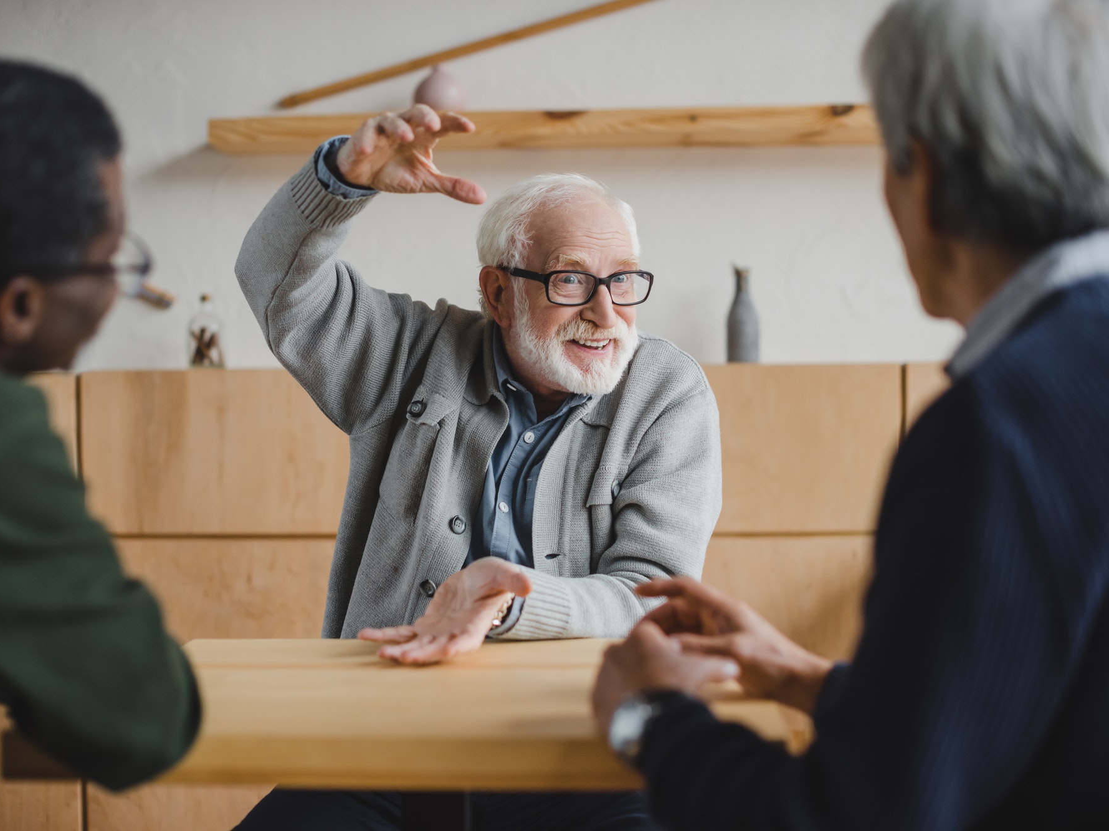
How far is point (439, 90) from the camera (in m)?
2.971
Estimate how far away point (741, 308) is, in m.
2.857
